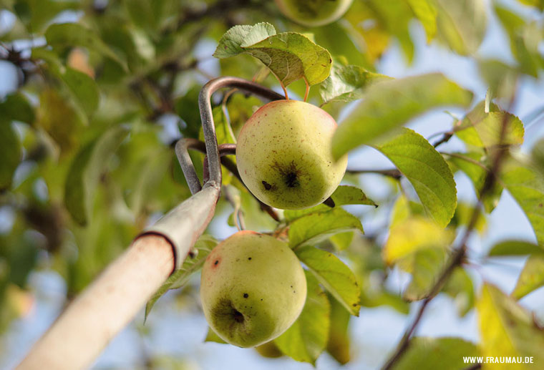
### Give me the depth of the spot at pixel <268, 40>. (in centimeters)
43.5 centimeters

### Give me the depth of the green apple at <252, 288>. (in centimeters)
44.7 centimeters

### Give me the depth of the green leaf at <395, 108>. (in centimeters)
34.7 centimeters

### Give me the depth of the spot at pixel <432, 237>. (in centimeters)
54.6 centimeters

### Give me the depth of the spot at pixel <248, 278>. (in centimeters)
44.9 centimeters

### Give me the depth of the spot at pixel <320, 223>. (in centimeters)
52.0 centimeters

